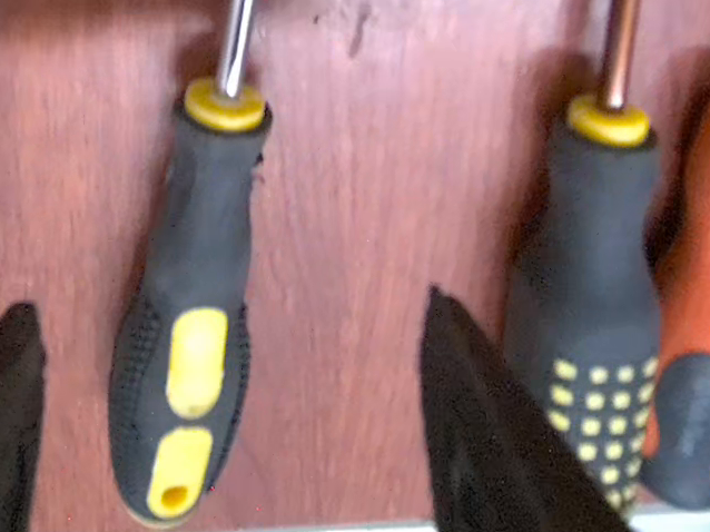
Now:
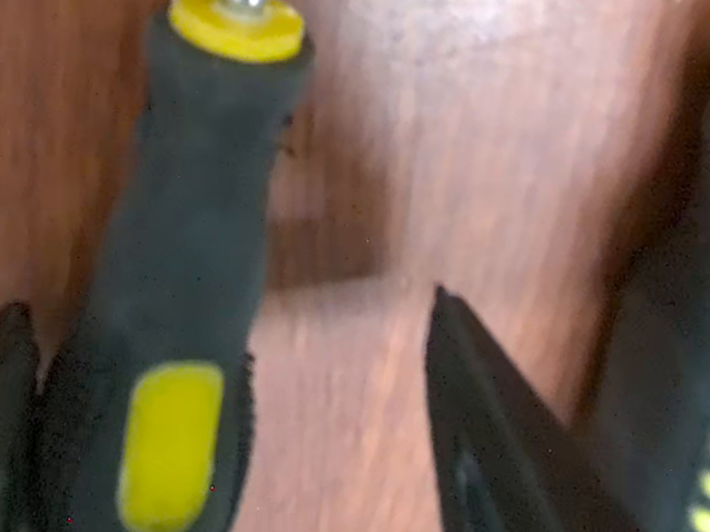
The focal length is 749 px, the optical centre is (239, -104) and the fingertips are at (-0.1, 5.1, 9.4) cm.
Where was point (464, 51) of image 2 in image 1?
[381, 111]
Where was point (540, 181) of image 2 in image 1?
[445, 195]
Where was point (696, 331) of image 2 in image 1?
[542, 290]
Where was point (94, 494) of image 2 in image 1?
[153, 391]
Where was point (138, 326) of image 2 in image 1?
[174, 289]
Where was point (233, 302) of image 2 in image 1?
[232, 274]
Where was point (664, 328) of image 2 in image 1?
[525, 290]
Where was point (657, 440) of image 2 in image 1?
[527, 366]
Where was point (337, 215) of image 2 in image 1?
[306, 219]
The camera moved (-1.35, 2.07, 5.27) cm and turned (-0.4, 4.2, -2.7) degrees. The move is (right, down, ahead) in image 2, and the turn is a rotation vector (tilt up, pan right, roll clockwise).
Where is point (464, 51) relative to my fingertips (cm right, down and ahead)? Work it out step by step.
Match in image 1: (381, 111)
Lens distortion: small
Corrected for the turn = (381, 111) rotated by (0.4, -4.2, 2.7) degrees = (315, 108)
Disparity in x = 315 - 464 = -149 px
Pixels from centre = 315 - 239 = 76 px
Depth = (focal length * move right - pixels from centre * move ahead) / disparity = (749 * (-1.35) - 76 * 5.27) / (-149) = (-1011.15 - 400.52) / (-149) = -1411.67 / (-149) = 9.5 cm
Right of the camera: about 2.8 cm
Down from the camera: about 1.8 cm
From the fingertips = (right, down, depth) - fingertips = (2.8, 1.8, 9.5) - (-0.1, 5.1, 9.4) = (2.9, -3.3, 0.1) cm
If I closed now, would that point be between the fingertips? no
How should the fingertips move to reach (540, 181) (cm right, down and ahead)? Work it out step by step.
Match in image 1: (445, 195)
Lens distortion: small
Corrected for the turn = (445, 195) rotated by (0.4, -4.2, 2.7) degrees = (373, 192)
Disparity in x = 373 - 540 = -167 px
Pixels from centre = 373 - 239 = 134 px
Depth = (focal length * move right - pixels from centre * move ahead) / disparity = (749 * (-1.35) - 134 * 5.27) / (-167) = (-1011.15 - 706.18) / (-167) = -1717.33 / (-167) = 10.3 cm
Right of the camera: about 4.1 cm
Down from the camera: about 3.7 cm
From the fingertips = (right, down, depth) - fingertips = (4.1, 3.7, 10.3) - (-0.1, 5.1, 9.4) = (4.2, -1.4, 0.9) cm
If I closed now, would that point be between the fingertips? maybe
